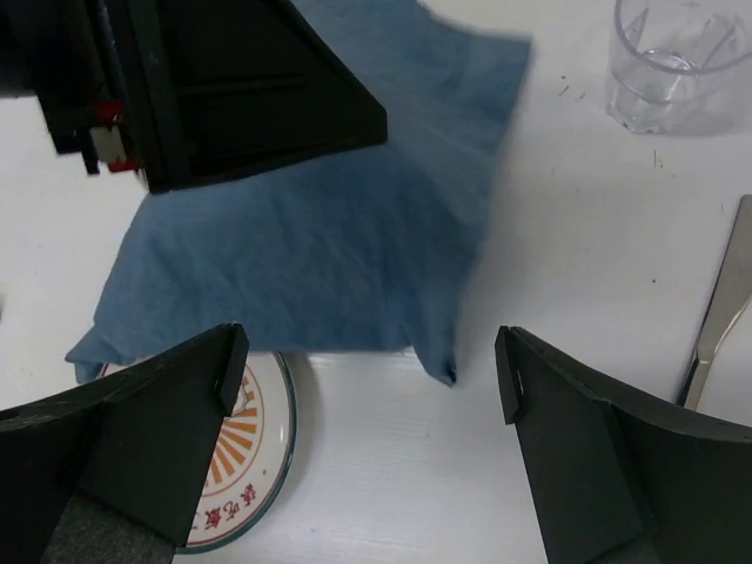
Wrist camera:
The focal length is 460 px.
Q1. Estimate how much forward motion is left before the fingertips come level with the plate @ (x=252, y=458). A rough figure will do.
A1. 4cm more.

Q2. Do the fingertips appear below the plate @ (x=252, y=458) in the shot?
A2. No.

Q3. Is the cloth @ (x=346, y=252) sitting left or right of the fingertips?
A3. Left, as far as I can tell.

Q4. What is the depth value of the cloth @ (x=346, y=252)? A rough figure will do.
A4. 37cm or so.

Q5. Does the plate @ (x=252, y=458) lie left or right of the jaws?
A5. For the plate @ (x=252, y=458), it's left.

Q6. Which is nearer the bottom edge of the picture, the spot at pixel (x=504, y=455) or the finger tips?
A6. The spot at pixel (x=504, y=455) is nearer the bottom of the picture than the finger tips.

